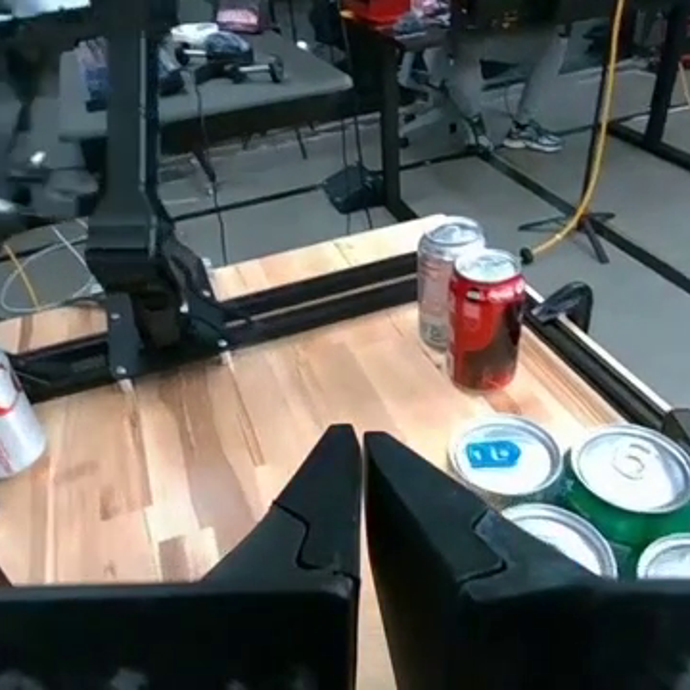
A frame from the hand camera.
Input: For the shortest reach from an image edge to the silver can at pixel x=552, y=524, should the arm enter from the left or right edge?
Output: right
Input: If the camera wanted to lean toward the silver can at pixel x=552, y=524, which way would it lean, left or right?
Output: right
